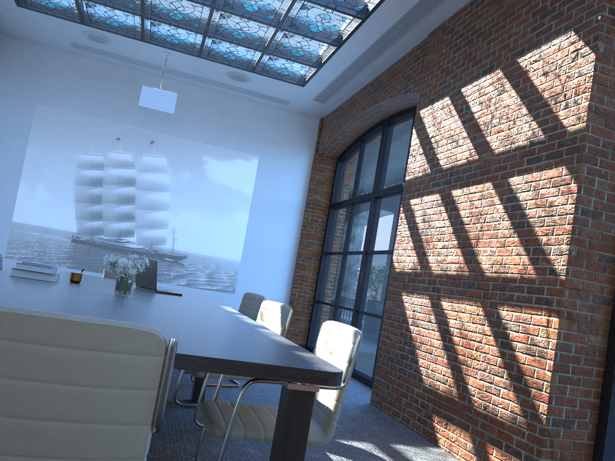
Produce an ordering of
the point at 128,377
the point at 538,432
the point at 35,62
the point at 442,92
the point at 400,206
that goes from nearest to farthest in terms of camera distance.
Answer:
1. the point at 128,377
2. the point at 538,432
3. the point at 442,92
4. the point at 400,206
5. the point at 35,62

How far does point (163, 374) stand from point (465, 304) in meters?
3.26

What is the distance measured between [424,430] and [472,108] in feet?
9.18

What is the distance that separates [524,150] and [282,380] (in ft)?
9.54

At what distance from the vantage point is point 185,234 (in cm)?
861

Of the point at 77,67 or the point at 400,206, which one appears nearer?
the point at 400,206

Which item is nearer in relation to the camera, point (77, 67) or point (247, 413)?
point (247, 413)

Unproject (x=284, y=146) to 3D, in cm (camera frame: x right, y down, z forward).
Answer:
(-39, -181, 912)

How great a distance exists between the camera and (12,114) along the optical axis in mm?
7889

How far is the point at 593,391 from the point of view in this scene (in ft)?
11.0

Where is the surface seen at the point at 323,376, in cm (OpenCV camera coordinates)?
(6, 43, 186)

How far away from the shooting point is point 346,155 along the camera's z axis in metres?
8.97

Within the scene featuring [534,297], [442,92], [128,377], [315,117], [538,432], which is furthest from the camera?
[315,117]

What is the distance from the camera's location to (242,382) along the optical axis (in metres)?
5.48

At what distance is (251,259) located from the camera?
8926 millimetres

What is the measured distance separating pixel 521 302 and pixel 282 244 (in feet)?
19.0

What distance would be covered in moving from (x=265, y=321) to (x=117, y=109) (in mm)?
5583

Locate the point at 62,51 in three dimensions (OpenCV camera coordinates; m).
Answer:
(-3.73, -3.04, 8.10)

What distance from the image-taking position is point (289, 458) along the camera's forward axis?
1907 mm

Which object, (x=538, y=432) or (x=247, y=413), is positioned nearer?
(x=247, y=413)

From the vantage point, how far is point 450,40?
17.3 ft

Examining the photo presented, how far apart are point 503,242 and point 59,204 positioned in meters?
6.68

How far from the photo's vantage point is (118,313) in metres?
2.59
